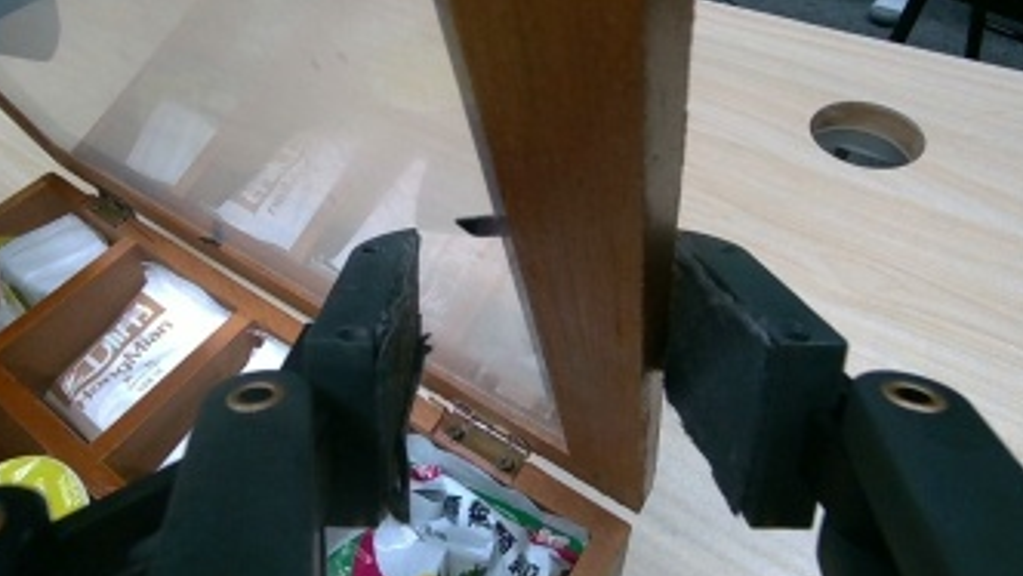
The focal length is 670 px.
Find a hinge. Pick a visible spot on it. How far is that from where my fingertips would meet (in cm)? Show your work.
Where the fingertips would meet: at (535, 275), depth ≈ 11.2 cm
Hinge: at (472, 432), depth ≈ 17.6 cm
Ahead = object depth - fingertip depth = 17.6 - 11.2 = 6.4 cm
Right of the fingertips ≈ -1.1 cm
Down from the fingertips ≈ 4.5 cm
Straight-line distance = sqrt(ahead^2 + right^2 + down^2) = sqrt(6.4^2 + (-1.1)^2 + 4.5^2) = 7.9 cm
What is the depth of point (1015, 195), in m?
0.281
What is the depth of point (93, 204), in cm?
25.5
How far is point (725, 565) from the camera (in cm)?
19.7
